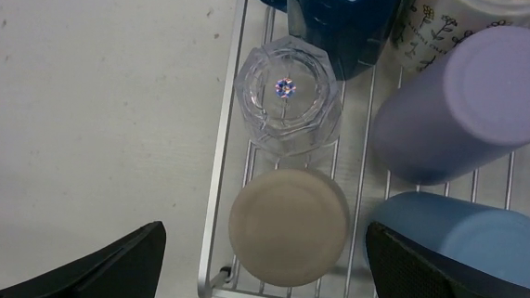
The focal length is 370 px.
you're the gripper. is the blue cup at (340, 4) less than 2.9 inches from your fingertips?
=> no
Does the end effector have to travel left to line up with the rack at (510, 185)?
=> no
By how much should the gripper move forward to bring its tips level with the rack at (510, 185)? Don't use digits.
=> five inches
